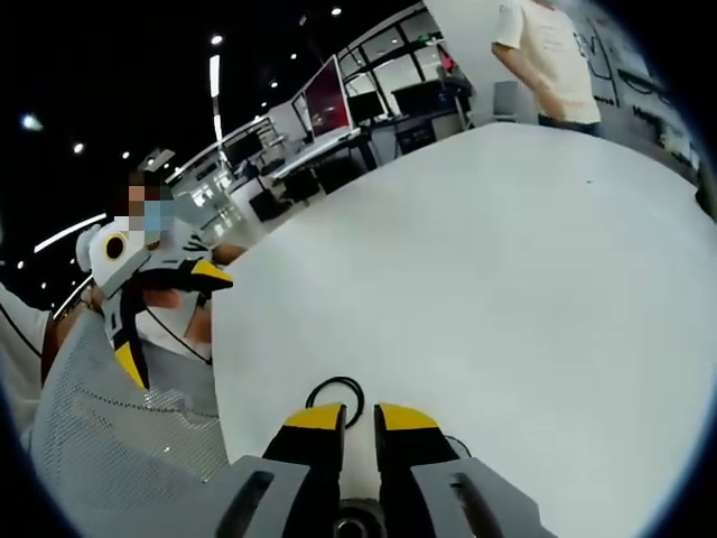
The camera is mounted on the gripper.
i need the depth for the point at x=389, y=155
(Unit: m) 1.701 m
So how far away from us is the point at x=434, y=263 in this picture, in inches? 8.6 in
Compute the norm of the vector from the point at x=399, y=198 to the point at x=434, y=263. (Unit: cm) 18.3 cm
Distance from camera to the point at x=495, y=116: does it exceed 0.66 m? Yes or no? yes
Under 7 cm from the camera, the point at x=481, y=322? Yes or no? no
